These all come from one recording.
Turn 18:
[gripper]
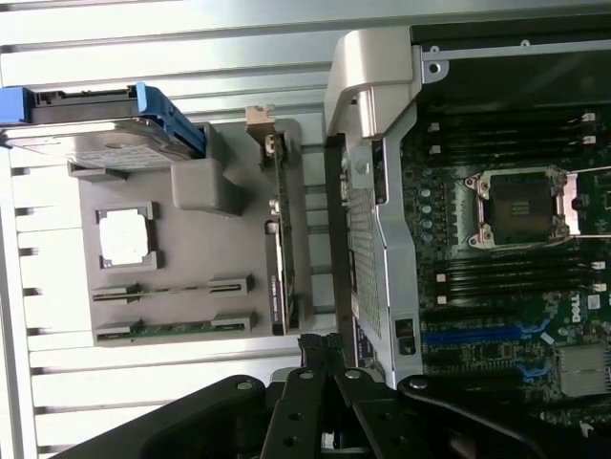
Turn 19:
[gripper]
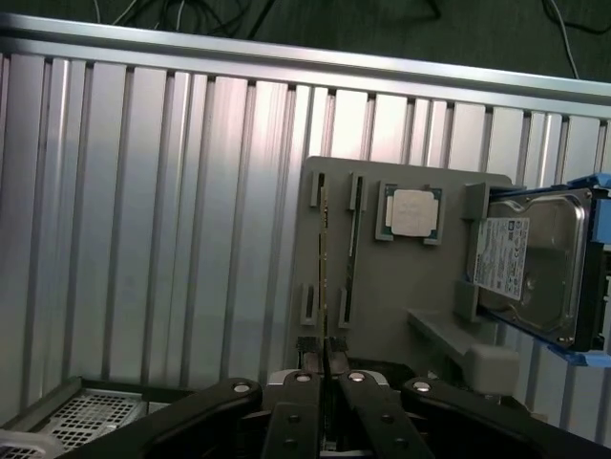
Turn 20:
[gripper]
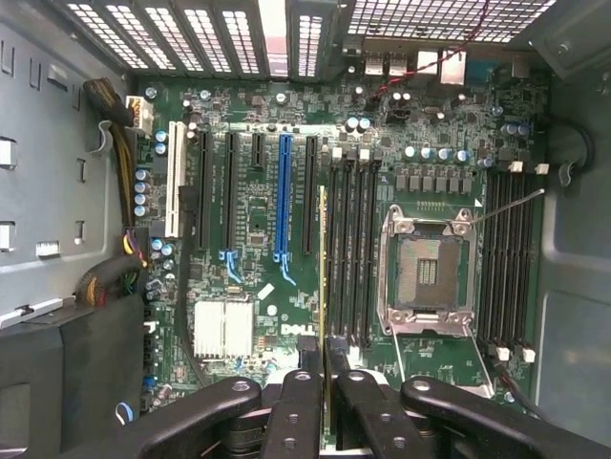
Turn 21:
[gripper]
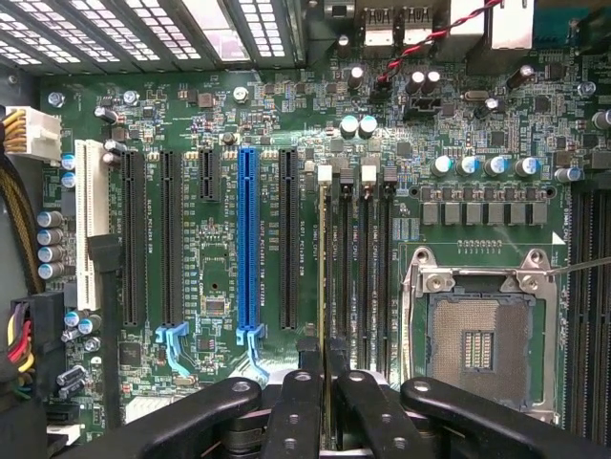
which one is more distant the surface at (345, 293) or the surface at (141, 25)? The surface at (345, 293).
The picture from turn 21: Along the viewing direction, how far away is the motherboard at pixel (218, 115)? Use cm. 19.5 centimeters.
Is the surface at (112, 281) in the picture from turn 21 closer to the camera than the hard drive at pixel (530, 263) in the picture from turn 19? Yes.
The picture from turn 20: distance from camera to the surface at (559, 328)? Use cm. 27.9 centimeters.
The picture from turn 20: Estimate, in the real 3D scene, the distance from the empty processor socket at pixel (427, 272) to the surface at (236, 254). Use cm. 15.1 centimeters.
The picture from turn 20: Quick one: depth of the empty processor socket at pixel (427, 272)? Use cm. 29.6 centimeters.
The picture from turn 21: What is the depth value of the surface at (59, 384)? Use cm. 19.8 centimeters.
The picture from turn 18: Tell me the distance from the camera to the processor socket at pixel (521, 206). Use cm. 35.2 centimeters.
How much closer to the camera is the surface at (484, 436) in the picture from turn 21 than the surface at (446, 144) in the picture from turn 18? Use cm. 26.3 centimeters.
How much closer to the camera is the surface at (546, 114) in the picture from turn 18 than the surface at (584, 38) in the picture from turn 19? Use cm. 88.5 centimeters.
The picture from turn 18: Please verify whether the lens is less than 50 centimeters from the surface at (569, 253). Yes.
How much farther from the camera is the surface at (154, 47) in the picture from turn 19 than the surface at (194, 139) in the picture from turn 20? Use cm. 8.1 centimeters.
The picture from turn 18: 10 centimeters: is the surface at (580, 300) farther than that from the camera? Yes.
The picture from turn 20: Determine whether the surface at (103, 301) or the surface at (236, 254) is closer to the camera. The surface at (103, 301).
